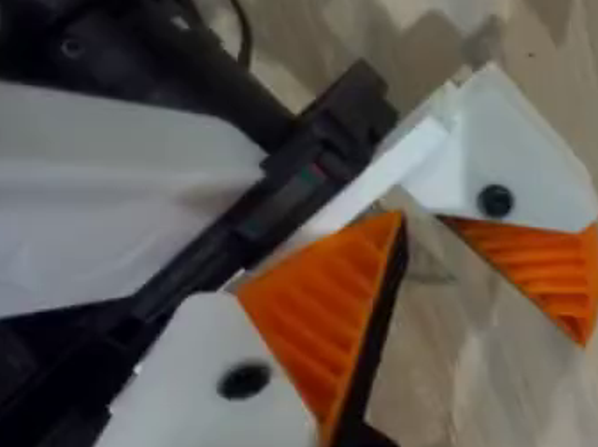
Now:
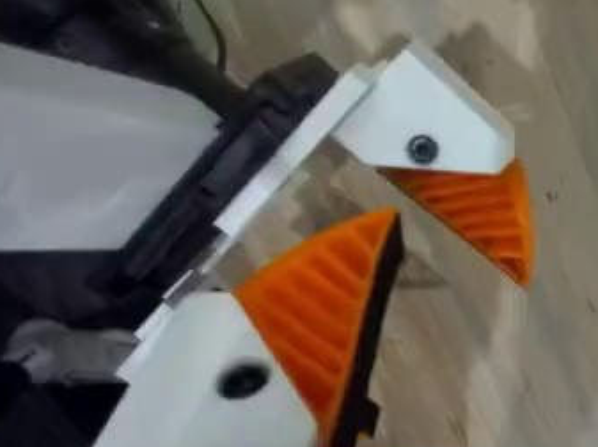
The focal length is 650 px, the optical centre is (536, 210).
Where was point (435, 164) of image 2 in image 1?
[508, 217]
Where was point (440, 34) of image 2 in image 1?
[481, 17]
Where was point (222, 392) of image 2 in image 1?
on the gripper
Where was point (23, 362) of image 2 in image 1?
out of view
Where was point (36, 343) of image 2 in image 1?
out of view
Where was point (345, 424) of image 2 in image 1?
on the gripper
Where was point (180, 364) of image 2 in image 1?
on the gripper
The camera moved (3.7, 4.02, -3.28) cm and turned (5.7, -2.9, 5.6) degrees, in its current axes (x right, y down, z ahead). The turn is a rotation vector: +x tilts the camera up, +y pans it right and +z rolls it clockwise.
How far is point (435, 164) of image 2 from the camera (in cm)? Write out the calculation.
In image 1: (508, 217)
Lens distortion: small
Without the rotation = (508, 217) rotated by (-5.7, 2.9, -5.6) degrees = (545, 283)
Parallax in y = 283 - 164 = 119 px
Pixels from centre = 283 - 210 = 73 px
Depth = (focal length × move down - pixels from centre × move ahead) / parallax = (650 × 4.02 - 73 × (-3.28)) / 119 = (2613 - (-239.44)) / 119 = 2852.44 / 119 = 24.0 cm
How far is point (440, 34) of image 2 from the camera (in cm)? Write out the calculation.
In image 1: (481, 17)
Lens distortion: small
Without the rotation = (481, 17) rotated by (-5.7, 2.9, -5.6) degrees = (500, 91)
Parallax in x = 500 - 440 = 60 px
Pixels from centre = 500 - 536 = -36 px
Depth = (focal length × move right - pixels from centre × move ahead) / parallax = (650 × 3.7 - (-36) × (-3.28)) / 60 = (2405 - 118.08) / 60 = 2286.92 / 60 = 38.1 cm
